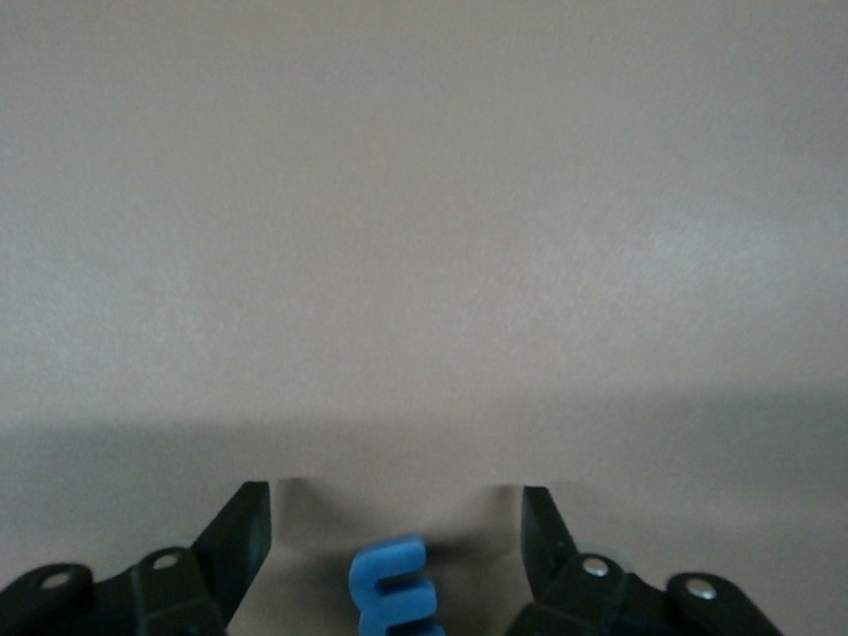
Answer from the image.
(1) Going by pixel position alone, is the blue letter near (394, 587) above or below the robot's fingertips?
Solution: below
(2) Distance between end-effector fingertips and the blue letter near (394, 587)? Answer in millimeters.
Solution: 23 millimeters
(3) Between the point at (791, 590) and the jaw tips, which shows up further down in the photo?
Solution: the point at (791, 590)
